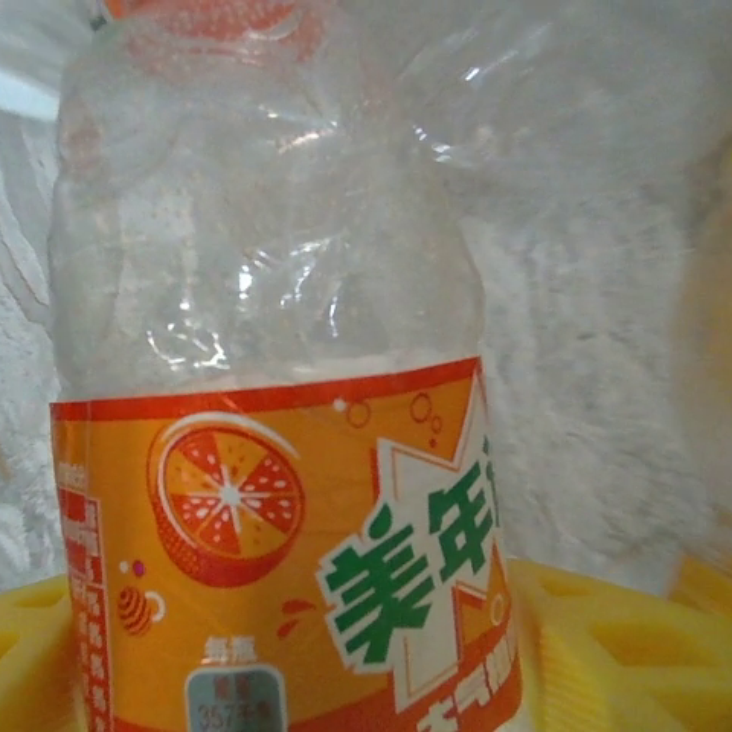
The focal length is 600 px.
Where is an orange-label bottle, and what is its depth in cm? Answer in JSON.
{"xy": [285, 557], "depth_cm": 5.3}
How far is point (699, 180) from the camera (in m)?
0.125
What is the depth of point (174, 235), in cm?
7.4
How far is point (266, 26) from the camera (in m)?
0.088
